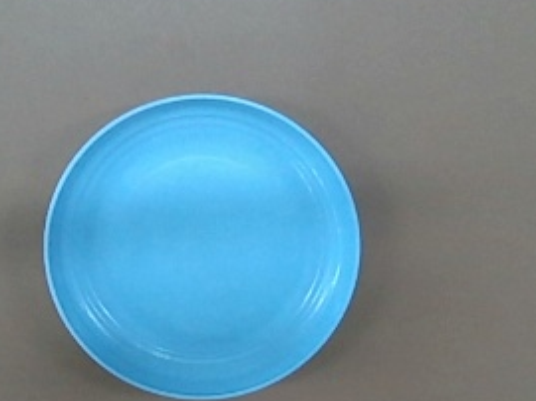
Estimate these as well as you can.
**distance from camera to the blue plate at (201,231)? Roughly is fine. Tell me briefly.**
494mm.

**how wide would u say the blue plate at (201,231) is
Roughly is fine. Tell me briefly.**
Looks like 195mm.

